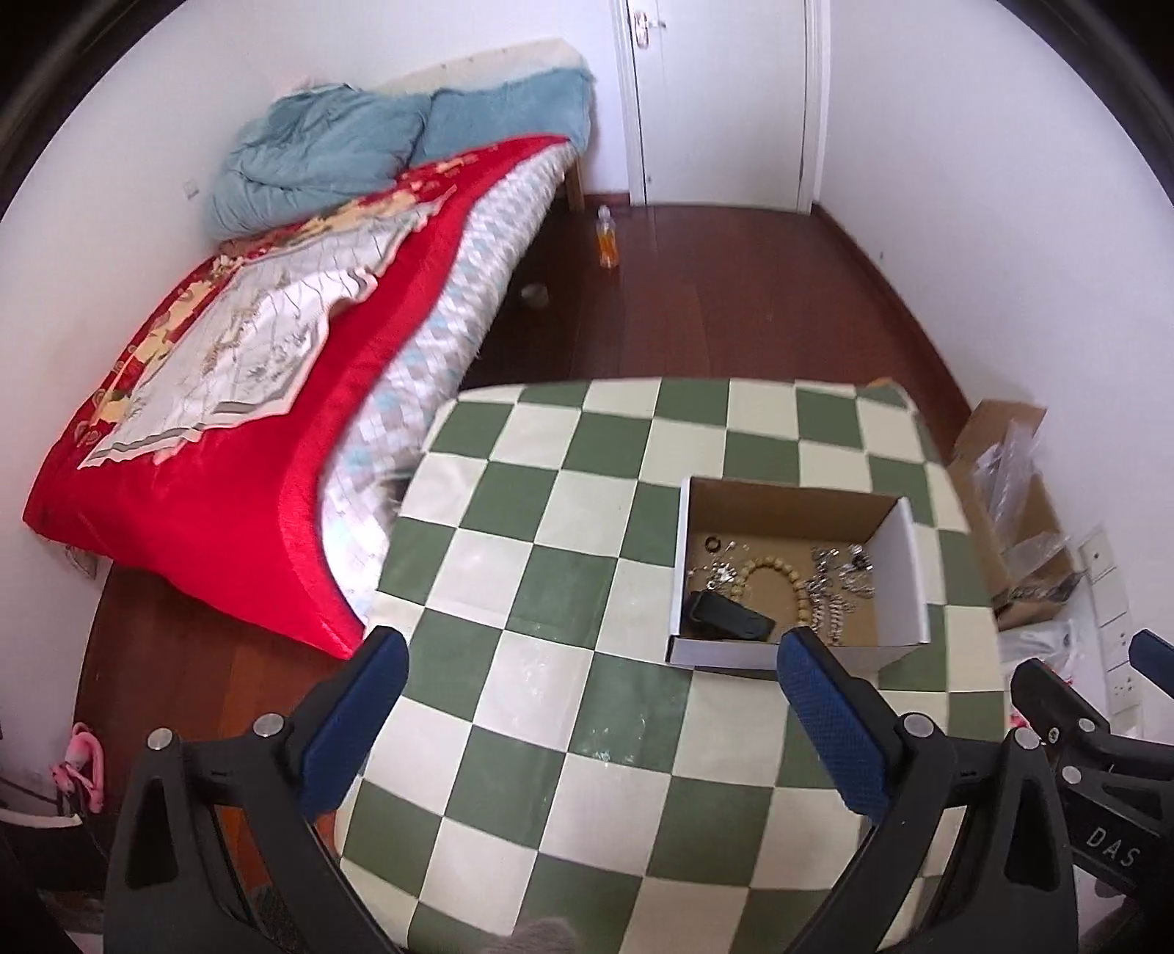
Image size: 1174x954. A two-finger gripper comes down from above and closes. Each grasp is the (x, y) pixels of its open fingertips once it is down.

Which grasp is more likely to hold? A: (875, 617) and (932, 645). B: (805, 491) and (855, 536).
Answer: A

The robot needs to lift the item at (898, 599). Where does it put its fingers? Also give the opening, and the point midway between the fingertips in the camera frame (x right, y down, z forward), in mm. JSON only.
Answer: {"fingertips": [[861, 633], [881, 684]], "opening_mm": 41, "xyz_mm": [197, 114, 256]}

